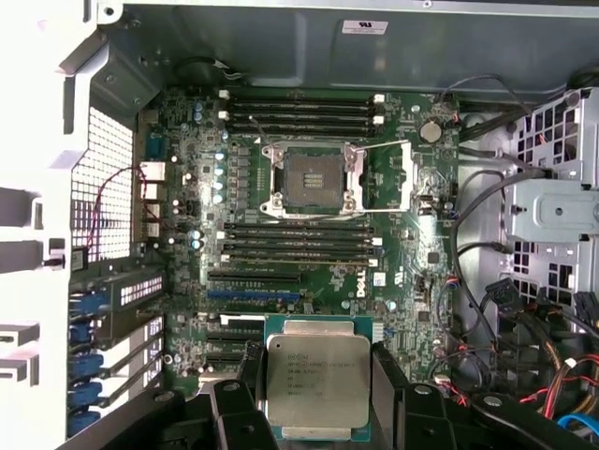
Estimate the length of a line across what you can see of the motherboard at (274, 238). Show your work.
True span ~ 29.2 cm
Endpoints: (152, 244), (448, 231)
Apparent span = sqrt((448 - 152)**2 + (244 - 231)**2) = 296 px
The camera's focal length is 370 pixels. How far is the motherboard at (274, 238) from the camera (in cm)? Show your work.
Depth = focal length * true span / apparent span = 370 * 29.2 / 296 = 36.5 cm
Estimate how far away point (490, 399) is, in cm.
10.3
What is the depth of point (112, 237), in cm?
30.1
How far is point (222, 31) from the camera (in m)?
0.269
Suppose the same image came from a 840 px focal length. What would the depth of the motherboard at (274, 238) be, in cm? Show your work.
Depth = focal length * true span / apparent span = 840 * 29.2 / 296 = 82.9 cm
